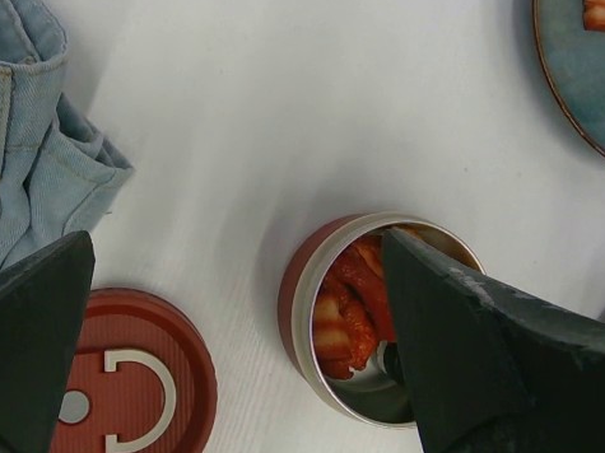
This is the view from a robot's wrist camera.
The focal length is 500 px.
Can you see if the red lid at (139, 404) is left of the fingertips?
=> yes
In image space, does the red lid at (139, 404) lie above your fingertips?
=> no
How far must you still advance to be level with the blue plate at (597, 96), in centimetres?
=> around 18.7 cm
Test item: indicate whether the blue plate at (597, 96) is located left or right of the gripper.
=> right
